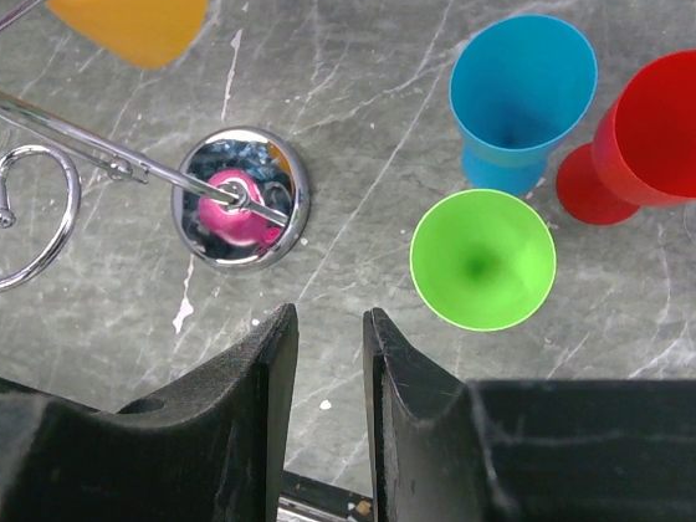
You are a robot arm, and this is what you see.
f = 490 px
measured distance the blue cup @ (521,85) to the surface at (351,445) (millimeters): 344
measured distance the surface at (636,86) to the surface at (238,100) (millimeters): 369
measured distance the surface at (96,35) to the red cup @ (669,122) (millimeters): 369
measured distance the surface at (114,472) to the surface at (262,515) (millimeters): 61
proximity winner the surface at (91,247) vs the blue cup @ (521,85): blue cup @ (521,85)
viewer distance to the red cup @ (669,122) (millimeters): 318
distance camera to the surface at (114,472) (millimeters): 42
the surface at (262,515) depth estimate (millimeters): 95
